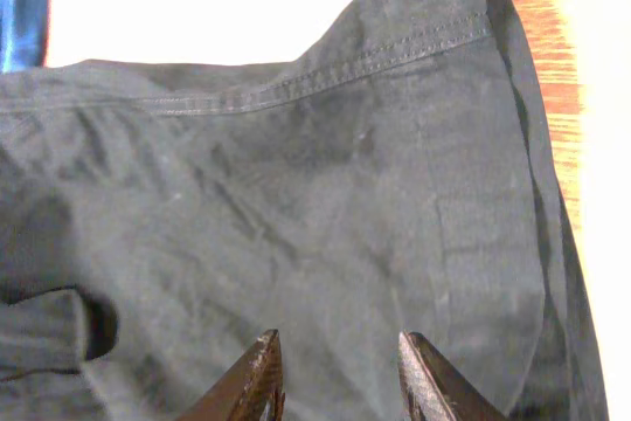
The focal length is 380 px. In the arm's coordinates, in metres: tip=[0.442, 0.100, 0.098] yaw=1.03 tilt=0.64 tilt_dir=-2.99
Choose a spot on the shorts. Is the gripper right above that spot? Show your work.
Shorts: at (328, 211)
Where the gripper would land: (441, 288)
Error right in the image ≈ -0.066 m
Error up in the image ≈ 0.040 m
Image right, in the arm's axes = (cos(yaw), sin(yaw)) = (cos(1.03), sin(1.03)) = (0.515, 0.857)
Image up, in the arm's axes = (-sin(yaw), cos(yaw)) = (-0.857, 0.515)
Move = error right × image right + error up × image up = -0.066 × (0.515, 0.857) + 0.040 × (-0.857, 0.515) = (-0.068, -0.036) m
Goal = tip + move = (0.442, 0.100) + (-0.068, -0.036) = (0.374, 0.064) m
Length of the move = √((-0.068)² + (-0.036)²) = 0.077 m
Lined up (within 0.02 m)? 0.077 ≥ 0.02, so no
